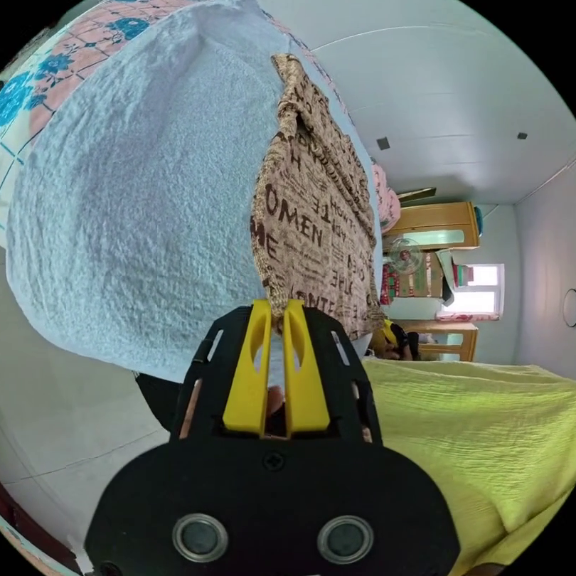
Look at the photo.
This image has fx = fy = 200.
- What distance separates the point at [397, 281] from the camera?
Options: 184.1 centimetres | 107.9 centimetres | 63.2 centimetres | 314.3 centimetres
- 314.3 centimetres
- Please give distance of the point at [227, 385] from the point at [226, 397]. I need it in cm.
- 0.5 centimetres.
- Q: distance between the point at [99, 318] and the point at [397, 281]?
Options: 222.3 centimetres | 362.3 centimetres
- 362.3 centimetres
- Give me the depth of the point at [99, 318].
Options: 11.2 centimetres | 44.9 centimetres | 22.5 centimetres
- 11.2 centimetres
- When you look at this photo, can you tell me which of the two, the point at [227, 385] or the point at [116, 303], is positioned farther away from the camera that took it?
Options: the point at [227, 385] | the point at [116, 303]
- the point at [116, 303]
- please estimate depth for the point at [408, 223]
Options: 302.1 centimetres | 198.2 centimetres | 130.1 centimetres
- 302.1 centimetres
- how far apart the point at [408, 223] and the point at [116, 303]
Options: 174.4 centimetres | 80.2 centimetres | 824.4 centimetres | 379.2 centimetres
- 379.2 centimetres
